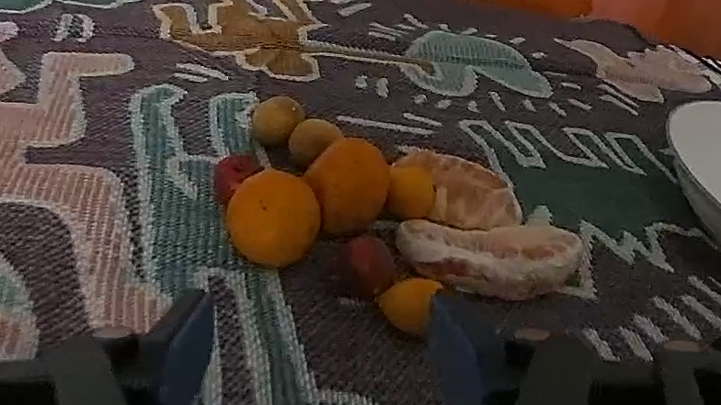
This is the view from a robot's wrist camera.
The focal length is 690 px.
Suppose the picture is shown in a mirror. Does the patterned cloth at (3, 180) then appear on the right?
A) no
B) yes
B
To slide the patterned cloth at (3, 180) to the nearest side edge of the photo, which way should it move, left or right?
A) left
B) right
A
